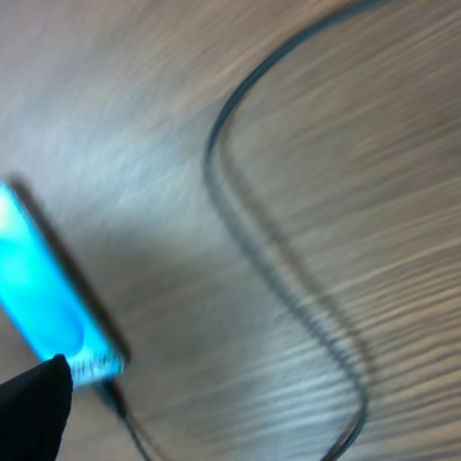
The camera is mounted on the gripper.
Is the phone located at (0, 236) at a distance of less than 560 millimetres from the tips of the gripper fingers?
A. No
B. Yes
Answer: B.
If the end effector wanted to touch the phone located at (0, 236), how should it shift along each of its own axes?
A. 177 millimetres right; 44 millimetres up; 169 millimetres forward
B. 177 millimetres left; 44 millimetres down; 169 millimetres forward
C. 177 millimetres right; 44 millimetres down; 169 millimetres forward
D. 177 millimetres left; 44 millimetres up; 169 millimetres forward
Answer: B.
